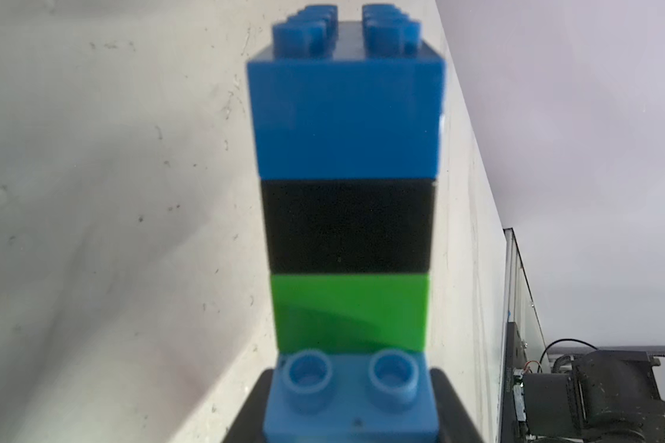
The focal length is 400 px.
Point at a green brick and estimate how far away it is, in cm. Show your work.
Position in the image: (335, 313)
Endpoints: (274, 314), (426, 313)
Size in the image = √((426 − 274)² + (314 − 313)²) = 152 px
Physical size ≈ 3.1 cm
Distance from the camera = focal length × physical size ÷ size in the image = 400 × 3.1 ÷ 152 = 8.2 cm
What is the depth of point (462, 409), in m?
0.080
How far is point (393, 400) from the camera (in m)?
0.071
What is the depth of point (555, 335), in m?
0.831
